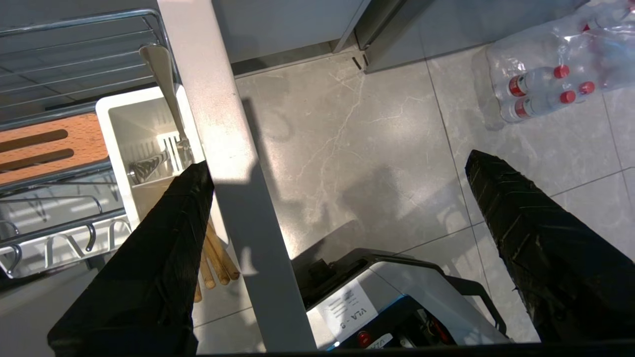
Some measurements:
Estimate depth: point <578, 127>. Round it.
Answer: ~102 centimetres
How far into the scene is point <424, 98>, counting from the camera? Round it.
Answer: ~92 centimetres
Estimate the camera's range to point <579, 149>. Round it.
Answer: ~102 centimetres
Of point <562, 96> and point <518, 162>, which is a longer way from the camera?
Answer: point <518, 162>
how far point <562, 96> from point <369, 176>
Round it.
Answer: ~52 centimetres
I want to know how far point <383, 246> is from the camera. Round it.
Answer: ~91 centimetres
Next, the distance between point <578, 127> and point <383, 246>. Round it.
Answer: ~75 centimetres
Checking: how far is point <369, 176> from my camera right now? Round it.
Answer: ~90 centimetres
